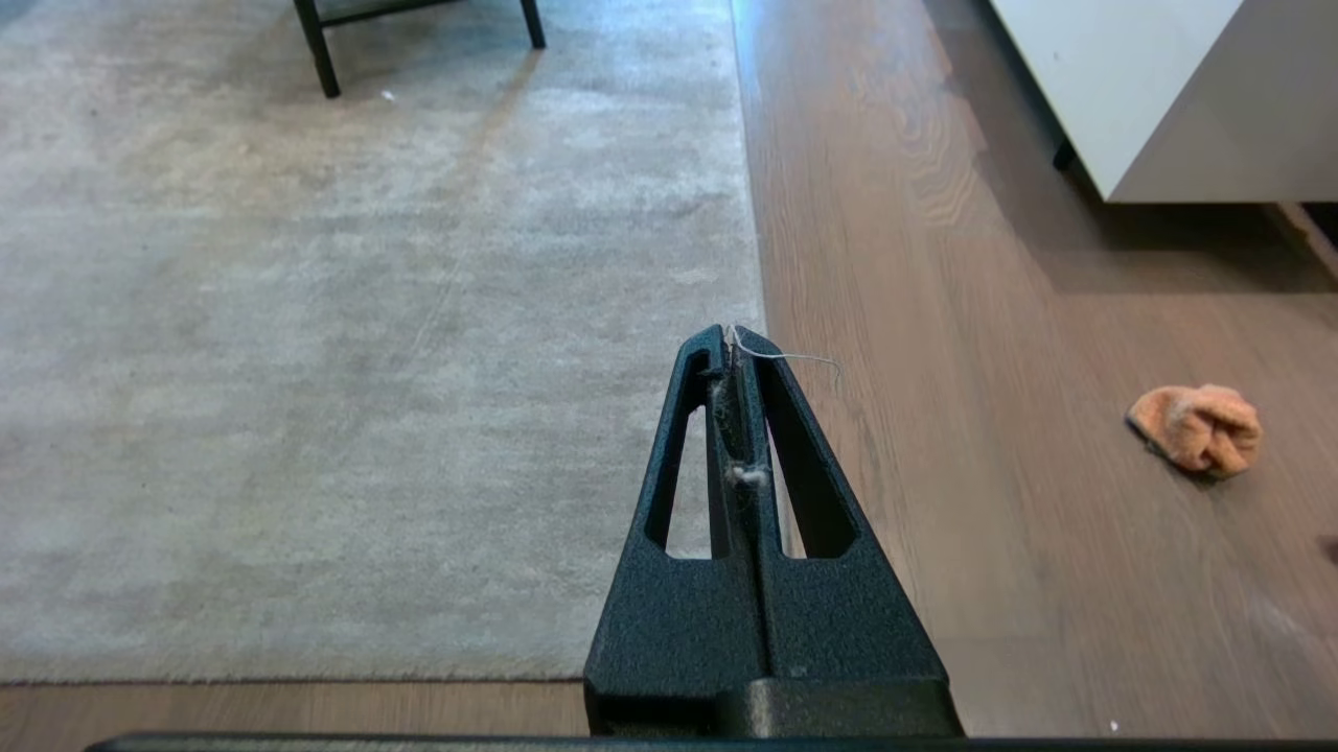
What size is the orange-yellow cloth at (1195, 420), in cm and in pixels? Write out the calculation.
Real size ≈ 9.9 cm
Edges: (1185, 468), (1203, 386)
Size in pixels = √((1203 − 1185)² + (468 − 386)²) = 84 px
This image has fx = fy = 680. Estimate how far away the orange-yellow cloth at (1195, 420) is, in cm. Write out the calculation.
Distance = focal length × real size ÷ size in pixels = 680 × 9.9 ÷ 84 = 80.1 cm
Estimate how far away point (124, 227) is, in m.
1.03
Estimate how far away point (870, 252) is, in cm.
102.2
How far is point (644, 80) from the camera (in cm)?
126.3
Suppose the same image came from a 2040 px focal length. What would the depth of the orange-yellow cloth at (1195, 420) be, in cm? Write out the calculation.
Distance = focal length × real size ÷ size in pixels = 2040 × 9.9 ÷ 84 = 240.4 cm
